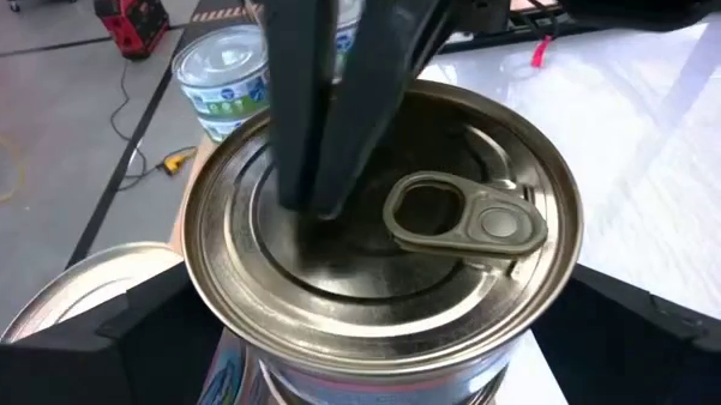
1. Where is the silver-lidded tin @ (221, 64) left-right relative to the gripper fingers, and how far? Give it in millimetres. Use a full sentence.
The lateral move that lines the hand up with the silver-lidded tin @ (221, 64) is 101 millimetres to the left.
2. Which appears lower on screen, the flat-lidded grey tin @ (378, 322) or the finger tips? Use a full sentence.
The flat-lidded grey tin @ (378, 322) is lower in the picture.
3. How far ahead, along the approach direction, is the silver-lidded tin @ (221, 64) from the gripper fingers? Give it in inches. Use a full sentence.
Along the tool axis, the silver-lidded tin @ (221, 64) sits beyond the tool tip by 8.3 inches.
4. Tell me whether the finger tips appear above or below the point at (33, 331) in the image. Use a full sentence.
In the image, the finger tips are above the point at (33, 331).
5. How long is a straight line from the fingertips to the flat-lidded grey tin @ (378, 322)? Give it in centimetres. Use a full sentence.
From the end effector fingertips to the flat-lidded grey tin @ (378, 322) it is 3.6 centimetres.
